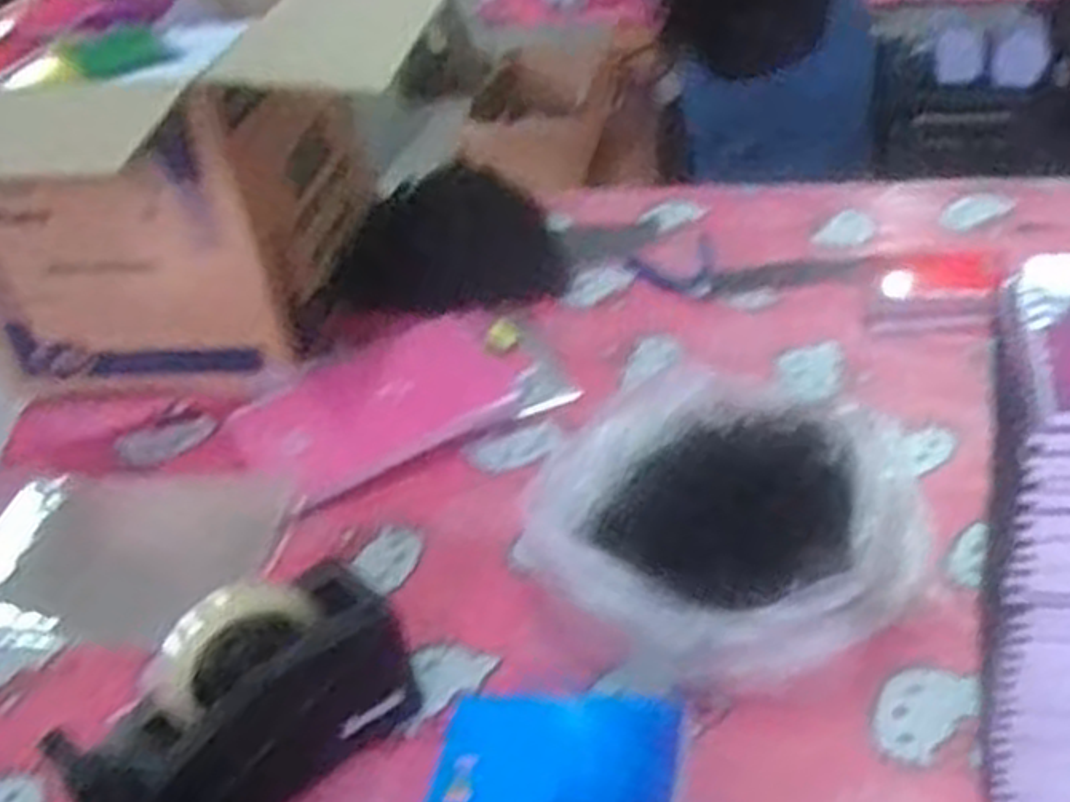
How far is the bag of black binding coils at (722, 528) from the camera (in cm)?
82.7
